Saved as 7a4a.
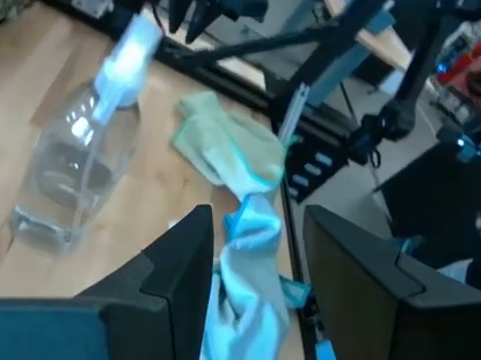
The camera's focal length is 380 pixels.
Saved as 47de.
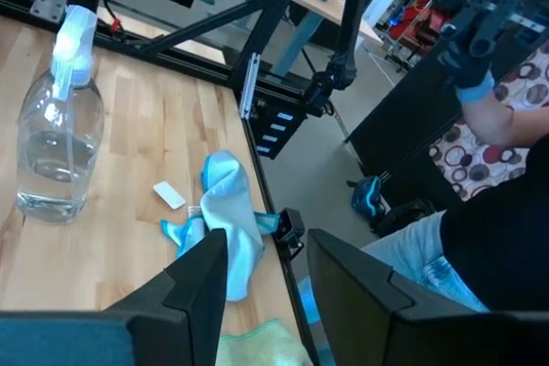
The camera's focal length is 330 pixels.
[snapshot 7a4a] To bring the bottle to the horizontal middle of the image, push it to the right.
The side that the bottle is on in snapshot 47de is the left.
